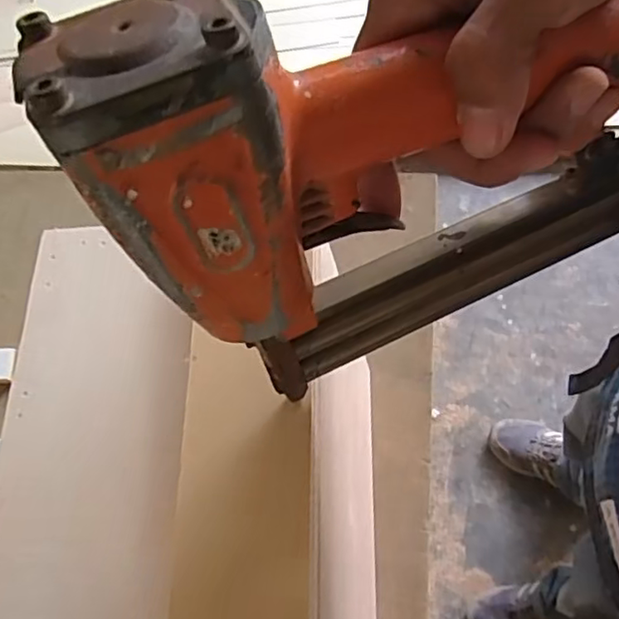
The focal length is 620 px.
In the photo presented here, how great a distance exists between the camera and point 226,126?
0.529ft

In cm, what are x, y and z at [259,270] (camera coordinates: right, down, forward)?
(-1.4, -1.4, 20.1)

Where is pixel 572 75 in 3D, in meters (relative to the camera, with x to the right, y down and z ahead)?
(0.089, -0.079, 0.195)

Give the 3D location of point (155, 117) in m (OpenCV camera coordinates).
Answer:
(-0.036, -0.047, 0.154)

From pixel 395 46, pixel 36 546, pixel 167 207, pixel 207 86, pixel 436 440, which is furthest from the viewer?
pixel 436 440

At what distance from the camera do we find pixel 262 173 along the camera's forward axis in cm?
17.5

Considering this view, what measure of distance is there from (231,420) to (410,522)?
1.162 ft

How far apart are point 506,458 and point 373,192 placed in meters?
1.19

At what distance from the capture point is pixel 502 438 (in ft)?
4.24

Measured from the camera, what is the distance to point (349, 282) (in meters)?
0.27

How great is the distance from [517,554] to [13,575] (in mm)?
1154

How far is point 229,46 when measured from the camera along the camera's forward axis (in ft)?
0.49

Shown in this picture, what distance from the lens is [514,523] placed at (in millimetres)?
1261

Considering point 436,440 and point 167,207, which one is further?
point 436,440

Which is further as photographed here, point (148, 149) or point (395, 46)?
point (395, 46)

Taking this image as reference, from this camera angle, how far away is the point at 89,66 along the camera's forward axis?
0.510 feet

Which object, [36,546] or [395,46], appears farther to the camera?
[36,546]

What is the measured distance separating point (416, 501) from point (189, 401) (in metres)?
0.37

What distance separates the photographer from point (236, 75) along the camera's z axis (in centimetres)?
15.3

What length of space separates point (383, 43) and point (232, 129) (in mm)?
70

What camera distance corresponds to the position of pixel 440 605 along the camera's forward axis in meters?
1.25

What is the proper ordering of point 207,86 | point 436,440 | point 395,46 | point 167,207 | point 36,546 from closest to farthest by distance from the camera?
point 207,86, point 167,207, point 395,46, point 36,546, point 436,440

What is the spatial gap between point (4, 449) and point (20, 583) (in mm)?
65
